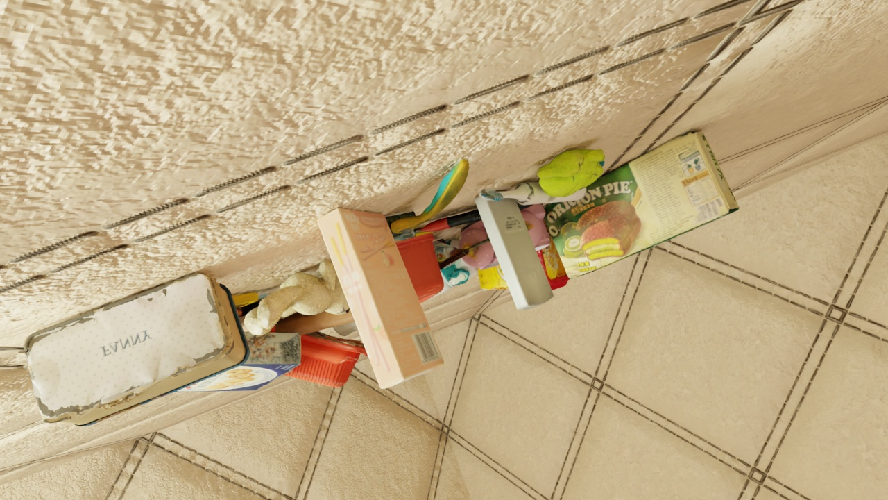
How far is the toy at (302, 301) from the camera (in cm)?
71.7
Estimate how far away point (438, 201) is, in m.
0.576
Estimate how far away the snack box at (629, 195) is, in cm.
86.8
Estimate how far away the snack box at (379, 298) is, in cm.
56.9
